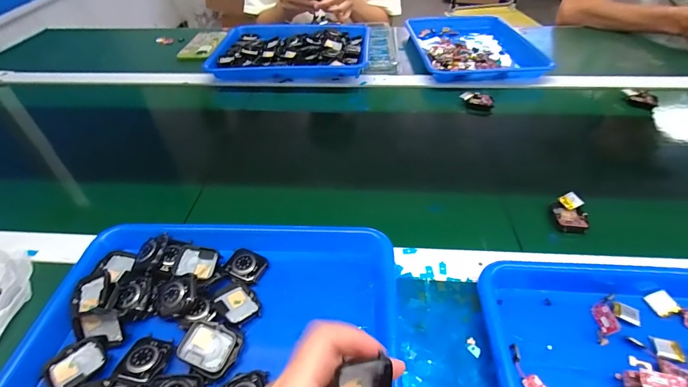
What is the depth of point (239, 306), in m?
0.343
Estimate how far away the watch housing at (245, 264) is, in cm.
38.2
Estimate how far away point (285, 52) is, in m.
0.738
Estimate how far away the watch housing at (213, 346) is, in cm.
31.3
